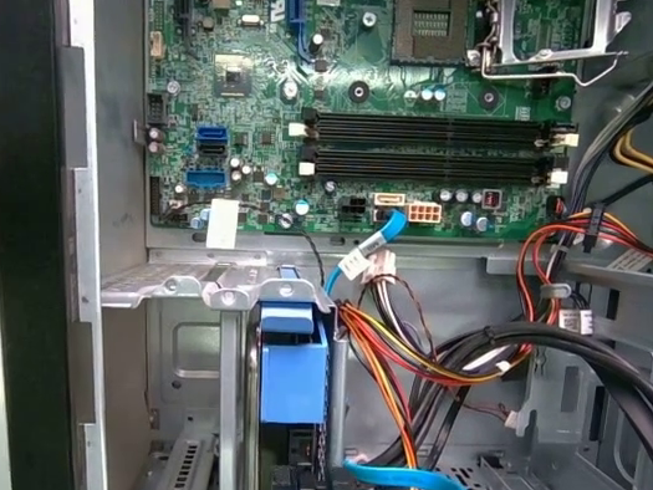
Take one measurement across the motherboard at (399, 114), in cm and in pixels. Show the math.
Physical span ≈ 24.3 cm
Opposite edges: (145, 109), (570, 118)
Span in the image = √((570 − 145)² + (118 − 109)²) = 425 px
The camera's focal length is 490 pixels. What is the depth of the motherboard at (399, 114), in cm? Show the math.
Distance = focal length × physical span ÷ span in the image = 490 × 24.3 ÷ 425 = 28.0 cm
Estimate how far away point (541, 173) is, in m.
0.276
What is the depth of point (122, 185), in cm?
24.7
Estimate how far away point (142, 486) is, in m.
0.261
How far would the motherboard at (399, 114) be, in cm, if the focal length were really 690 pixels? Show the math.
Distance = focal length × physical span ÷ span in the image = 690 × 24.3 ÷ 425 = 39.5 cm
